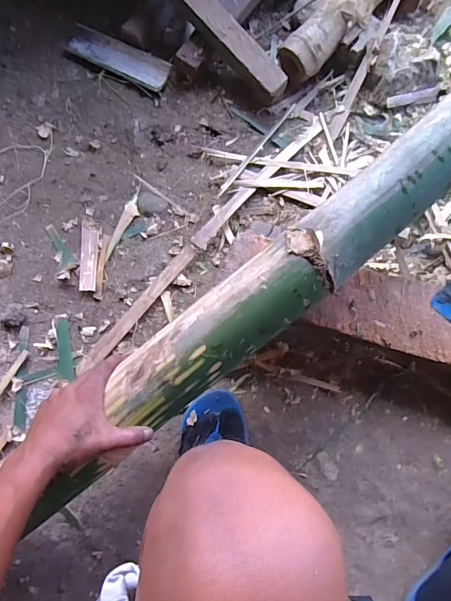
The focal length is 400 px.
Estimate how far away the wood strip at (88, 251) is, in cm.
71.7
